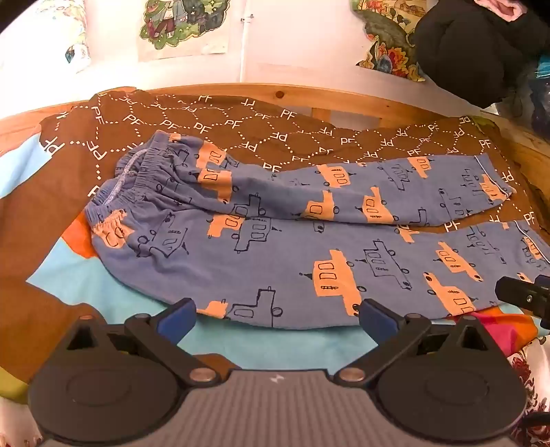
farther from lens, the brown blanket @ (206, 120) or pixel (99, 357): brown blanket @ (206, 120)
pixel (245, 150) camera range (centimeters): 44.5
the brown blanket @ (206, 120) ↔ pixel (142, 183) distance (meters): 0.250
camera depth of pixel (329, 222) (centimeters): 32.4
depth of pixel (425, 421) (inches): 1.5
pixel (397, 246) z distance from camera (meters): 0.301
